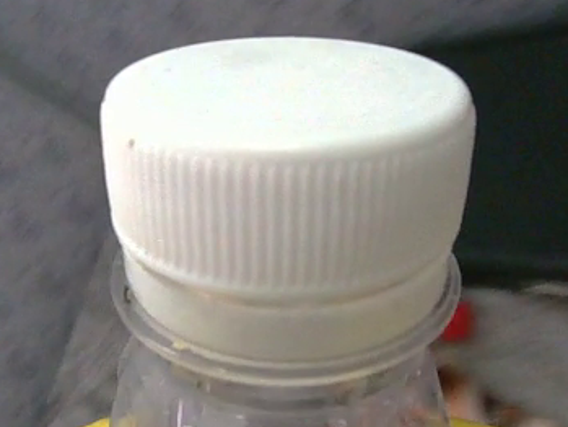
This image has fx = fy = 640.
What's the distance to the spot at (30, 398) from the camera position? ~865 millimeters
The spot at (357, 300) — depth? ~62 millimeters
Please tell me the depth of the spot at (174, 375) as seen from the camera. ~70 millimeters
Tell me: the spot at (547, 325) or the spot at (104, 214), which is nearer the camera? The spot at (547, 325)
Is the spot at (57, 354) nearer than 1600 millimeters to the camera or not? Yes
More than 2000 millimeters between the camera and the spot at (18, 126)? No
What's the distance between the spot at (18, 126) and the spot at (104, 214)? ~180 millimeters
